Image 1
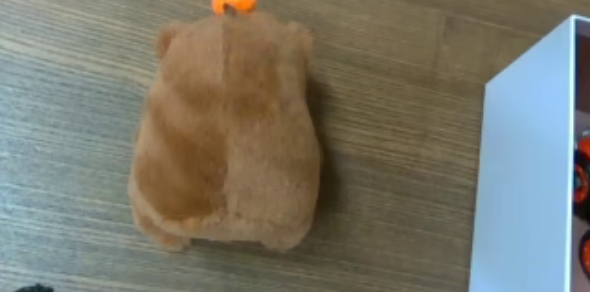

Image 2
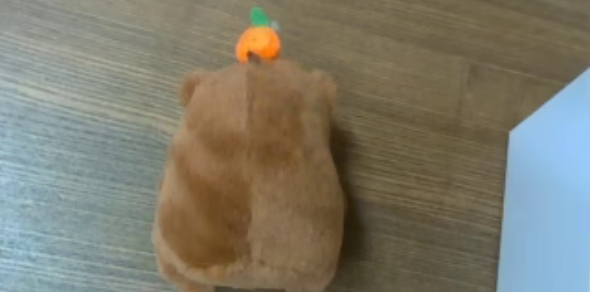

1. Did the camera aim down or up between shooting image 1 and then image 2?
up
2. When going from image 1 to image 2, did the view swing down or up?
up
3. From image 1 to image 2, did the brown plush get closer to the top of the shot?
no
